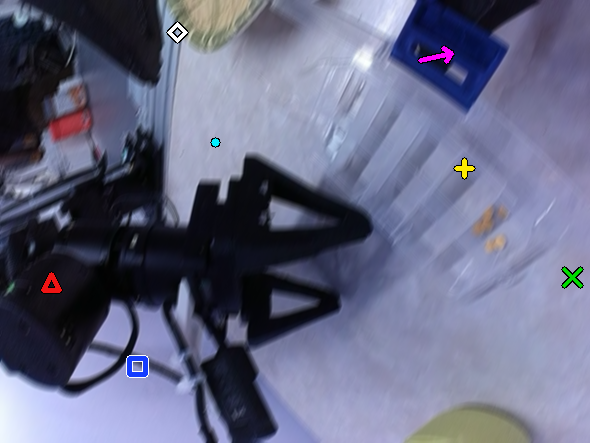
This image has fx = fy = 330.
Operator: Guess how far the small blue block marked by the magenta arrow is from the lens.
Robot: about 65mm
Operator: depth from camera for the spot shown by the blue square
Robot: about 512mm
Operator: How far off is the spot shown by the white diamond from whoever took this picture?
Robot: about 268mm
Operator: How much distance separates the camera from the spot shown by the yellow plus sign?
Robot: about 143mm
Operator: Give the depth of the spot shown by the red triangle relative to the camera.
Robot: about 134mm
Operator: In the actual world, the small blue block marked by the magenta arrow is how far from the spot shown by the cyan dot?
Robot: about 262mm
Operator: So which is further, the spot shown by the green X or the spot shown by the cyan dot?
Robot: the spot shown by the cyan dot
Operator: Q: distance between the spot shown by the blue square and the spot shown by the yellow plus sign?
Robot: about 600mm
